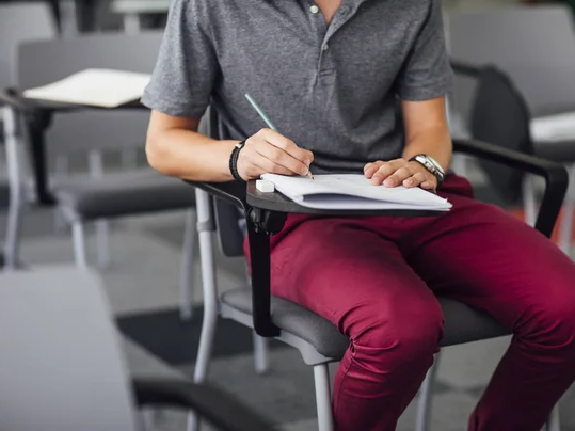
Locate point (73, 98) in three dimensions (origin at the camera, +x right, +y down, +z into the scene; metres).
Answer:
(-0.45, -0.24, 2.29)

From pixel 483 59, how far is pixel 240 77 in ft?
5.69

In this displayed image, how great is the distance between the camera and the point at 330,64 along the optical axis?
1.84m

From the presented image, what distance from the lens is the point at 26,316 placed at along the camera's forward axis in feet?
3.48

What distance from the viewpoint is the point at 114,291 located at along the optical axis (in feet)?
10.9

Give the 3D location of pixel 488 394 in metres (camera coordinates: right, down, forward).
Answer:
(0.32, 0.29, 1.77)

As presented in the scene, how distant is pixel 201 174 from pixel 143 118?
1159mm

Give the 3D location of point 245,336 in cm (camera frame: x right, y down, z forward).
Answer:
(-11, 32, 293)

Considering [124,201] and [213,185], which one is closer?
[213,185]

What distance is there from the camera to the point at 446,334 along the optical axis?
1686 millimetres

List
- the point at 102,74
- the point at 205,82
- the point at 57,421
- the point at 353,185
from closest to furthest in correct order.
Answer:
the point at 57,421, the point at 353,185, the point at 205,82, the point at 102,74

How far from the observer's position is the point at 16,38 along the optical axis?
12.8ft

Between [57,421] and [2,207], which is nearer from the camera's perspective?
[57,421]

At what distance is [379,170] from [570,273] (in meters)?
0.34

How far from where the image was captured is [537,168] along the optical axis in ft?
6.12

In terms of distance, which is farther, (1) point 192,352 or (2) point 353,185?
(1) point 192,352

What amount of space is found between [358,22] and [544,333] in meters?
0.61

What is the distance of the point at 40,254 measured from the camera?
374 cm

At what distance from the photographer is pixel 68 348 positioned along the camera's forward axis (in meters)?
1.07

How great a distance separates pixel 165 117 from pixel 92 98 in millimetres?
414

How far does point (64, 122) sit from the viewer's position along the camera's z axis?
2.85 meters

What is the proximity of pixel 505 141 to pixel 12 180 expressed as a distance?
1.38 meters

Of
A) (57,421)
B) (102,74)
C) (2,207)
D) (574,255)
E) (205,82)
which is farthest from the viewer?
(2,207)
